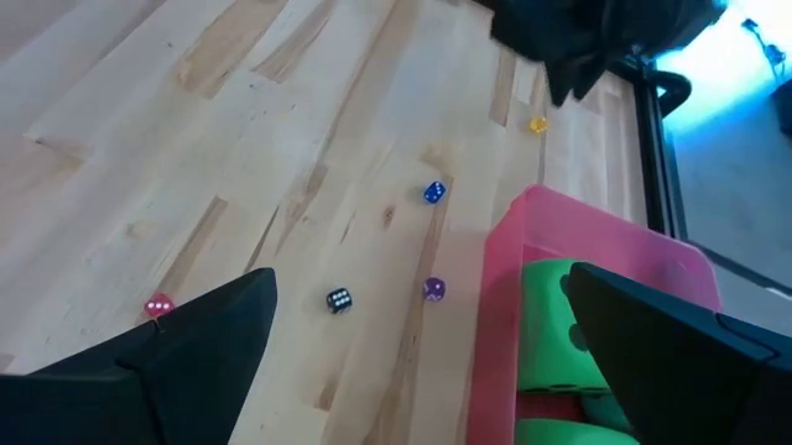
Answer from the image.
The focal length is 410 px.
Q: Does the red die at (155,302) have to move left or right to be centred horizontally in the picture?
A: Right
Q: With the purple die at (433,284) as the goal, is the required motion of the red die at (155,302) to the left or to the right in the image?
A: Right
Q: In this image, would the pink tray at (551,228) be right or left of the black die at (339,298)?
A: Right
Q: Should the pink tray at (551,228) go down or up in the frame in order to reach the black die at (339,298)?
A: Down
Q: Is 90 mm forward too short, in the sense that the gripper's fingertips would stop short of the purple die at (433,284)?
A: Yes
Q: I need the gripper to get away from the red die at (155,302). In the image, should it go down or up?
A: Up
